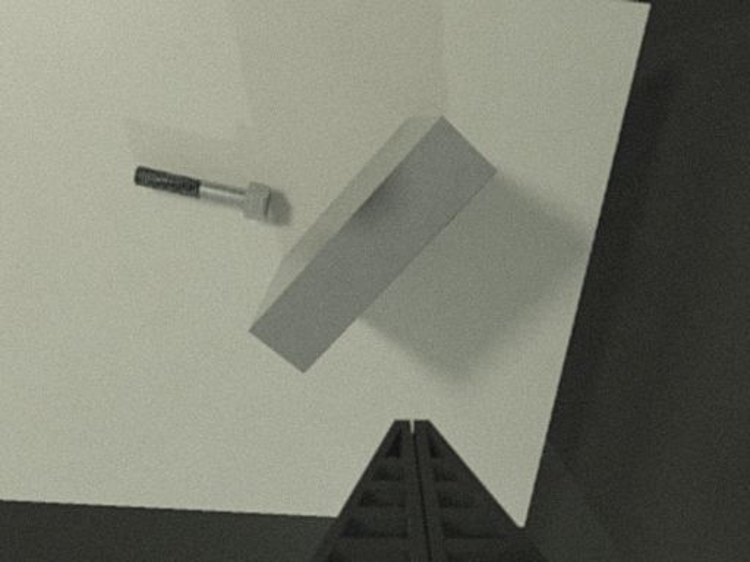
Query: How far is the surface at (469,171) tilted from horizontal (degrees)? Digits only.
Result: 0
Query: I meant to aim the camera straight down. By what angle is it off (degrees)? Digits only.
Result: 18
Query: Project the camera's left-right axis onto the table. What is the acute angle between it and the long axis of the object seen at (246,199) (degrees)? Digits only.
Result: 13
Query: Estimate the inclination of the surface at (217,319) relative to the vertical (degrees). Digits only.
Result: 90
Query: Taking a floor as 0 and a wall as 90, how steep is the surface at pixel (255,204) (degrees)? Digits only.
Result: 1
